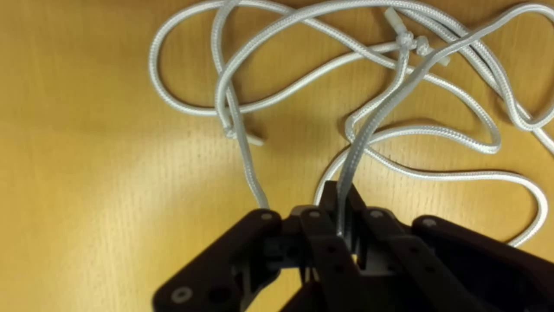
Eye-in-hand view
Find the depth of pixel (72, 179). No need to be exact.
24 centimetres or so.

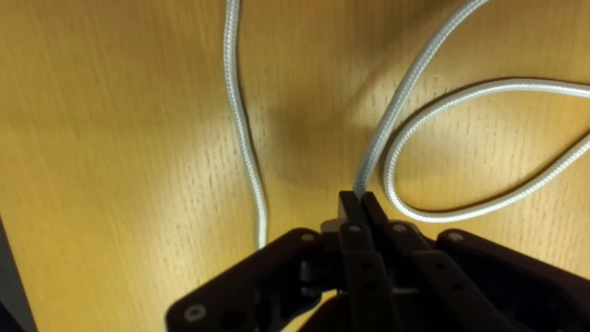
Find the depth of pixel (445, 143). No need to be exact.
20 centimetres or so.

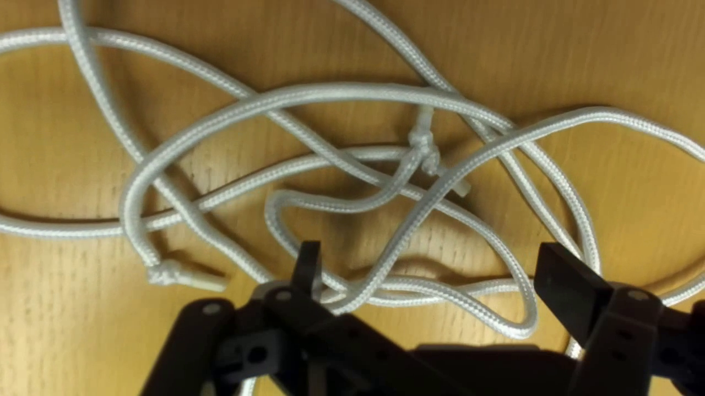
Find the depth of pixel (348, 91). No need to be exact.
15 centimetres or so.

